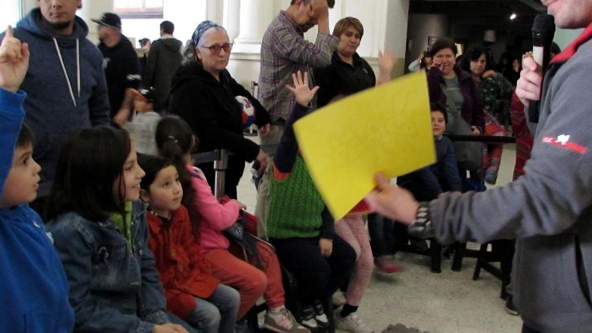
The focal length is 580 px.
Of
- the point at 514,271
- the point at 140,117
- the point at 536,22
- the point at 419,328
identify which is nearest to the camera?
the point at 514,271

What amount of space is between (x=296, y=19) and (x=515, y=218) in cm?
238

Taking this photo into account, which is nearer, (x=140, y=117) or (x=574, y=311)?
(x=574, y=311)

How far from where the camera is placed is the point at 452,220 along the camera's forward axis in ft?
3.74

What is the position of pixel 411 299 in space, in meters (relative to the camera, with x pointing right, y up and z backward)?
(0.68, -0.79, -3.50)

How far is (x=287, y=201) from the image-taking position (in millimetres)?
2672

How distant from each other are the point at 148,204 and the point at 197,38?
3.53 ft

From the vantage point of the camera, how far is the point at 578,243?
44.7 inches

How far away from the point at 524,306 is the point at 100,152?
122cm

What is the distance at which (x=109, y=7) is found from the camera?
6.18 m

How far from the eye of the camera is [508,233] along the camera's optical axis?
3.63 feet

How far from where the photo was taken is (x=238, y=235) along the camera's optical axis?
240 centimetres

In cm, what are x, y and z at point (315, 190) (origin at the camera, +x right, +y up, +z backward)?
(9, -11, -272)

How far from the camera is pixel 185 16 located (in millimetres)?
9619

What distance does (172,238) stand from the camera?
2106 millimetres

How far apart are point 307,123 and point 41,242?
2.50ft

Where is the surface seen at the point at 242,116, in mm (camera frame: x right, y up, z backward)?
(-275, 258, -2963)

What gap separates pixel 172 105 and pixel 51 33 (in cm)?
66

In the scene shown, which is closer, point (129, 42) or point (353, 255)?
point (353, 255)

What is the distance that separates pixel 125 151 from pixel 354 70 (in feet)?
7.25

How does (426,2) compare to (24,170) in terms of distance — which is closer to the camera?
(24,170)

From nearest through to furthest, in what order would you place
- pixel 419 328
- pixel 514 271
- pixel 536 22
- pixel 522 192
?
pixel 522 192, pixel 514 271, pixel 536 22, pixel 419 328

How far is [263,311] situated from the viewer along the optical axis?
113 inches
